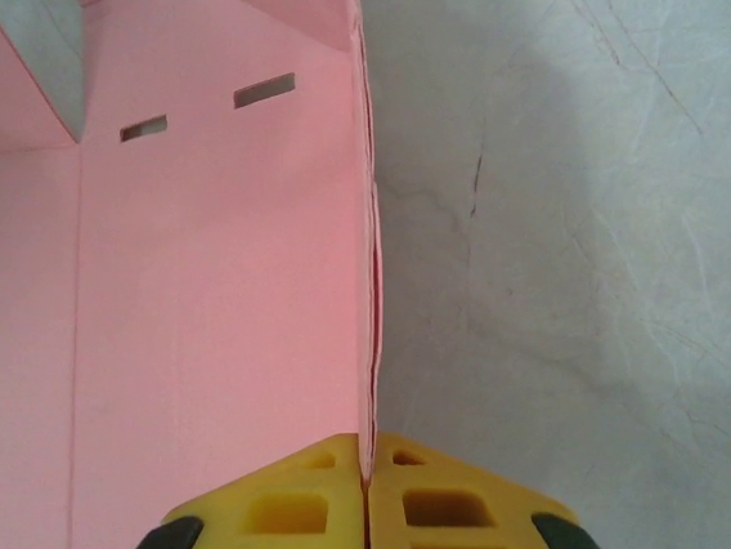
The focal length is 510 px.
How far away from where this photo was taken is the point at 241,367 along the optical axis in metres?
0.15

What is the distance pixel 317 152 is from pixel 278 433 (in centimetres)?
8.2

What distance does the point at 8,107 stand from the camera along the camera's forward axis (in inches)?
6.21

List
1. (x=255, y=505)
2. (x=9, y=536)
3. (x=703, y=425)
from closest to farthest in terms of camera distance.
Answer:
(x=255, y=505)
(x=703, y=425)
(x=9, y=536)

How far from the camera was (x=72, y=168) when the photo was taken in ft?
0.55

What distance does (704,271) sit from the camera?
136 mm

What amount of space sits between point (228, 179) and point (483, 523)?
0.12 m

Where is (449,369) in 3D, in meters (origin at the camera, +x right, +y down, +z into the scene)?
(0.023, 0.026, 0.141)

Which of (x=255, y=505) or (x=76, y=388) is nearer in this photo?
(x=255, y=505)

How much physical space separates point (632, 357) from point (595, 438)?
0.02 m

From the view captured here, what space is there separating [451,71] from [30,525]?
188mm

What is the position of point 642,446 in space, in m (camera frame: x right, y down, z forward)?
(0.072, 0.045, 0.132)

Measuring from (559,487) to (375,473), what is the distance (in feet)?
0.27

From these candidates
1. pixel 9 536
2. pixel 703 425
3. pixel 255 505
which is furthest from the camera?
pixel 9 536

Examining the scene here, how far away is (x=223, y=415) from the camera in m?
0.14

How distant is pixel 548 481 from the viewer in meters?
0.13

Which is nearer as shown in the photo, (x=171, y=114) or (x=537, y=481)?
(x=537, y=481)

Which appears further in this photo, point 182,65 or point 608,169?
point 182,65

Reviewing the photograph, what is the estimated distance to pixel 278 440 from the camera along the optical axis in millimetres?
142

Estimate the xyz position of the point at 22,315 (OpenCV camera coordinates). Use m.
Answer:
(-0.112, 0.013, 0.162)

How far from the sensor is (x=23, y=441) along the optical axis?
15.5cm

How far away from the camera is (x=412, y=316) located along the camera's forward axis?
0.473 feet

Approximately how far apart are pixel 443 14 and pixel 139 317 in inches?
5.20
